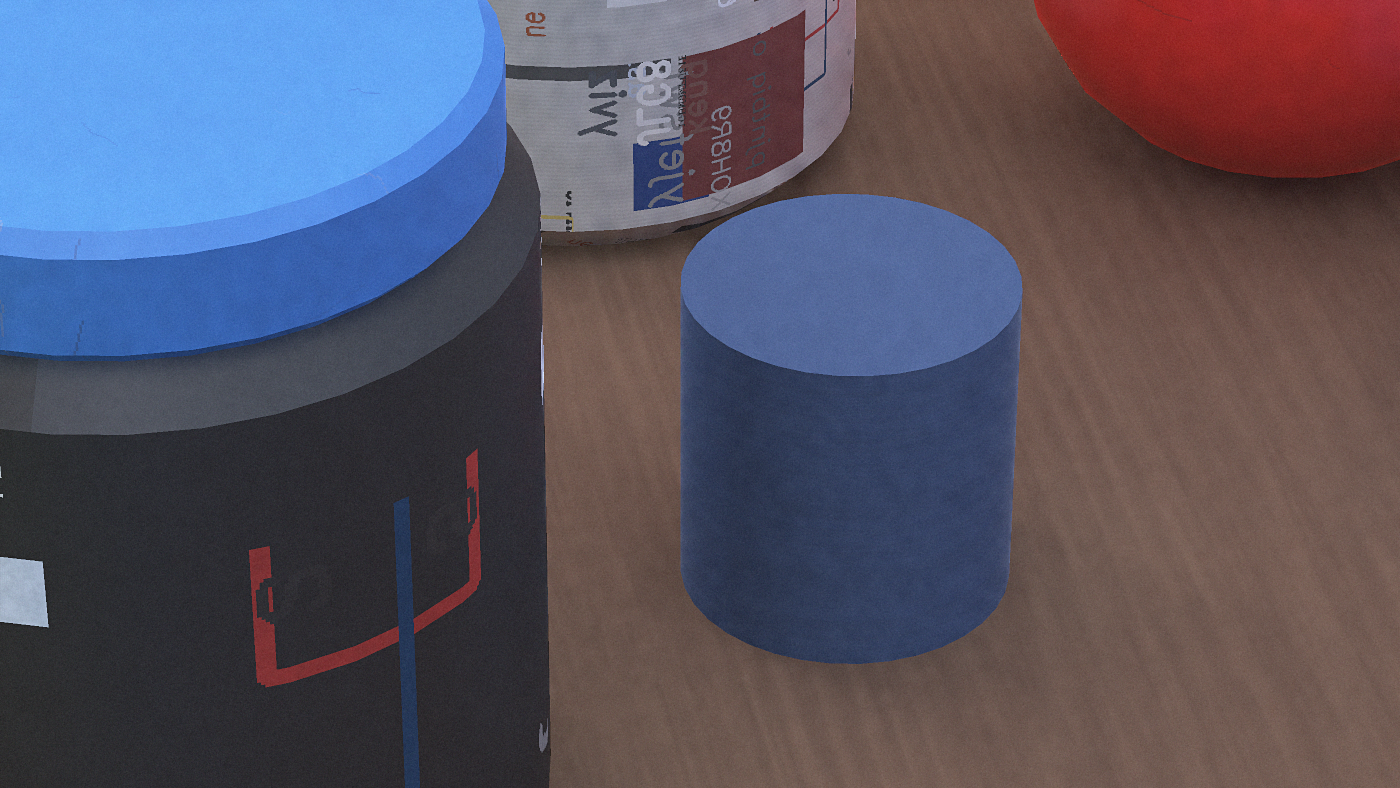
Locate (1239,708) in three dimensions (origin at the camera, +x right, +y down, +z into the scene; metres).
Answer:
(0.064, 0.037, 0.562)

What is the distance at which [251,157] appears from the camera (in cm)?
47.1

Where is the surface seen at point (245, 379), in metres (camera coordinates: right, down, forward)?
(-0.045, -0.001, 0.469)

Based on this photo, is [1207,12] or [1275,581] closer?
[1275,581]

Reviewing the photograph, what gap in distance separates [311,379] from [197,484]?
1.5 centimetres

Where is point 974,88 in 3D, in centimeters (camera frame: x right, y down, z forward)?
(3.9, -4.4, 68.4)

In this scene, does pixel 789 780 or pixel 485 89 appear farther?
pixel 789 780

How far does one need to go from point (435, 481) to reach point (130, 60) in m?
0.053

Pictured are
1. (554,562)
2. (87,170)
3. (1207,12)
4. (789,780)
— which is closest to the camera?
(87,170)

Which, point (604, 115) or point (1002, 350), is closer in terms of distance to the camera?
point (1002, 350)

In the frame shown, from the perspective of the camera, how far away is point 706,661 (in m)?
0.570

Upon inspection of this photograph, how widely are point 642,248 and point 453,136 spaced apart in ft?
0.564

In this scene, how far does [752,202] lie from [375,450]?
18.5 cm

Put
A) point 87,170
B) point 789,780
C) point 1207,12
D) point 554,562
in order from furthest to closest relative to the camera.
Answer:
1. point 1207,12
2. point 554,562
3. point 789,780
4. point 87,170

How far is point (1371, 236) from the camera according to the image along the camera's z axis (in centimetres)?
65.1

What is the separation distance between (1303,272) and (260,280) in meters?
0.218

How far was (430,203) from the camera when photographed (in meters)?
0.475

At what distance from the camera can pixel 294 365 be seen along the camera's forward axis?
18.53 inches

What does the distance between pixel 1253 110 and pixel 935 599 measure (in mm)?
101

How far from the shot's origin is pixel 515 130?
63.2 centimetres

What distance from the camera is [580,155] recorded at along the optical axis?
2.078 ft

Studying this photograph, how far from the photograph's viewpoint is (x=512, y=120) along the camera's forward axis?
0.631m

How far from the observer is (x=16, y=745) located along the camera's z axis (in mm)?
488
